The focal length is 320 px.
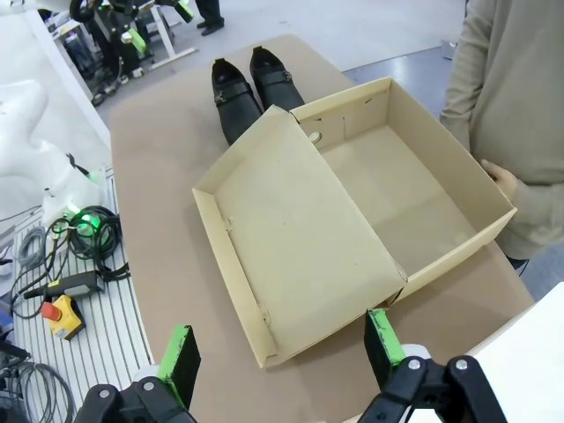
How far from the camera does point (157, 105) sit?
86.2 centimetres

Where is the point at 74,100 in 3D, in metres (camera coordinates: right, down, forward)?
(-1.432, -0.854, 1.849)

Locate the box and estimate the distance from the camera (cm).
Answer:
[458, 233], 44.9 cm

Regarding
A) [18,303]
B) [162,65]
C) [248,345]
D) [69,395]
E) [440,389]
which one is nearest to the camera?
[440,389]

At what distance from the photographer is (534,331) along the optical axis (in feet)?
0.840

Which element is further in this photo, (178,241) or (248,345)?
(178,241)

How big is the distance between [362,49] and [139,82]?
2057 millimetres

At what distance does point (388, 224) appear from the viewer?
0.490 meters

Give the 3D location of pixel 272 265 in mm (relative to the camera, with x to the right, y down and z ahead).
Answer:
(-6, 63, 455)

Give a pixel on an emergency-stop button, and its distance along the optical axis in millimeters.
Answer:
(63, 318), 629 millimeters

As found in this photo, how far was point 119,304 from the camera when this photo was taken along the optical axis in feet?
2.262

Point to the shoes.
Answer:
[250, 86]

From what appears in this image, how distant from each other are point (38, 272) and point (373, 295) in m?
0.936

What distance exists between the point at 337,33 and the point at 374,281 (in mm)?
2476

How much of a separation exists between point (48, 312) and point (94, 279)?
148 millimetres

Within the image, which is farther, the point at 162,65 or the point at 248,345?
the point at 162,65

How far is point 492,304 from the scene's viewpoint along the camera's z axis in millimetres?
415

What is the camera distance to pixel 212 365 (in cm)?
45.8

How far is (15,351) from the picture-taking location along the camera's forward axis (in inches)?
19.17

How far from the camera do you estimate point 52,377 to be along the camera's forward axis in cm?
58.8
